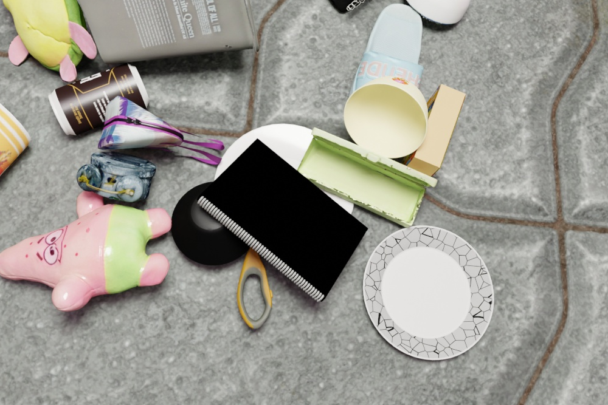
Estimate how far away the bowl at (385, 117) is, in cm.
79.0
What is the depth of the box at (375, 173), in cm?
80.4
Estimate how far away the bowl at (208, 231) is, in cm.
76.1
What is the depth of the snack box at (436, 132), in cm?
83.5
